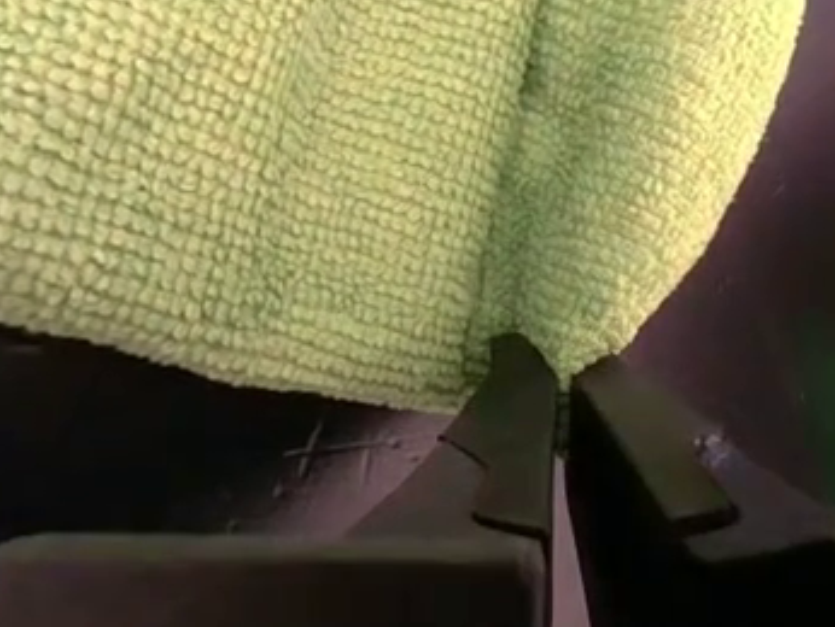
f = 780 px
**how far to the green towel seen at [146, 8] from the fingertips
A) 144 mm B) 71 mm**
B

